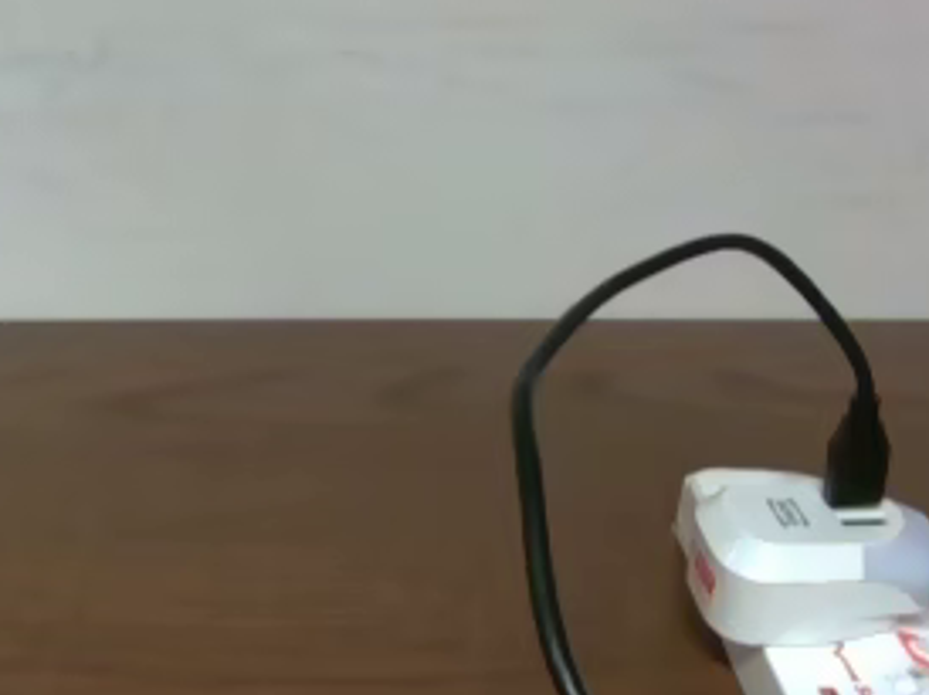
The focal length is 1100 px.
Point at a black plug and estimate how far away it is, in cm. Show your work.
Position in the image: (859, 435)
Edges: (851, 508), (865, 394)
Size in pixels = √((865 - 851)² + (508 - 394)²) = 115 px
Physical size ≈ 3.5 cm
Depth = focal length · physical size / size in pixels = 1100 · 3.5 / 115 = 33.5 cm
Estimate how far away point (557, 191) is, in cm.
58.7
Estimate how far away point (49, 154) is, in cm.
58.7
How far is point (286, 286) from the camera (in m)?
0.621
